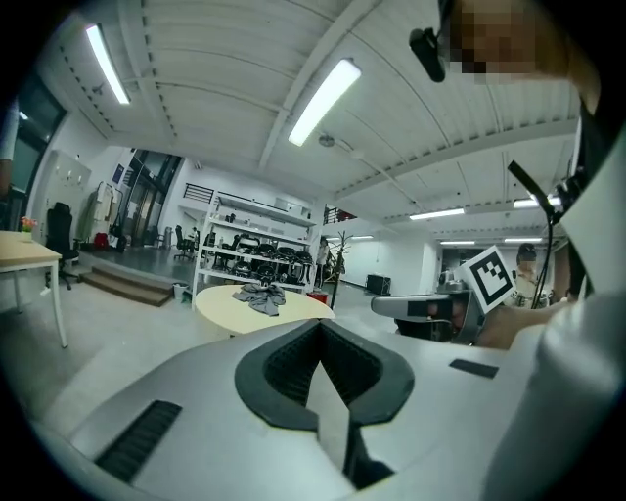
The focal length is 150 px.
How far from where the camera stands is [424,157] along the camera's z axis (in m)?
1.65

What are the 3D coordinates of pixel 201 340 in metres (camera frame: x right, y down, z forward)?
(-1.261, 1.030, 1.231)

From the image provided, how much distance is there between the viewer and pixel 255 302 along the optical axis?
0.91m

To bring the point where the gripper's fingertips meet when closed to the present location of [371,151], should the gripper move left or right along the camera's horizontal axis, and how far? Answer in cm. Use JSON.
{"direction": "right", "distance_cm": 83.8}

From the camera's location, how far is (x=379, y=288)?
4961 mm

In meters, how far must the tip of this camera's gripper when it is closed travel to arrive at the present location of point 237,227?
2.39

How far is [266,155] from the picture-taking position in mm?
2183

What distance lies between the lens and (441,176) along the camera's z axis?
6.279ft

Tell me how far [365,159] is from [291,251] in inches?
79.14

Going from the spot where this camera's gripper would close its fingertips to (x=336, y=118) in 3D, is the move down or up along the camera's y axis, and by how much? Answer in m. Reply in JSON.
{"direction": "up", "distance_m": 1.673}

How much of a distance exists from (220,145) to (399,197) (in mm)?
3884

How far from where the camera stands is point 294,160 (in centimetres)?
253.8

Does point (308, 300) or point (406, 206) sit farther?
point (406, 206)

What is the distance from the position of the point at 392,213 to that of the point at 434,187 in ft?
5.75

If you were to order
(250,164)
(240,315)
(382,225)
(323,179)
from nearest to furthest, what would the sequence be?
(240,315), (250,164), (323,179), (382,225)

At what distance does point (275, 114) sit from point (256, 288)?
2117 millimetres

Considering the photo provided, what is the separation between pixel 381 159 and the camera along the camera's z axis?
203.2 centimetres

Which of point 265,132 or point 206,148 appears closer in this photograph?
point 265,132

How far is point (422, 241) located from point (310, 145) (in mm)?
4562

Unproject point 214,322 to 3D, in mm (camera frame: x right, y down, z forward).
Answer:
(-462, 344, 553)

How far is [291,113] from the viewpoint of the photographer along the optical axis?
1.32 metres

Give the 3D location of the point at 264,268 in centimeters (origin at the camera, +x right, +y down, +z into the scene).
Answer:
(-85.4, 35.4, 237.2)

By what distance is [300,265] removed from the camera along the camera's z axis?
2637 millimetres

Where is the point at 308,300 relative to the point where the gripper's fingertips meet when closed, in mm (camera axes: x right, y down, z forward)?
(-71, 431, 1173)

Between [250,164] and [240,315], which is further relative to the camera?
[250,164]

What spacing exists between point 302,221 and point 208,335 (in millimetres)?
2332

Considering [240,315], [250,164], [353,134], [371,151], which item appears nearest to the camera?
[240,315]
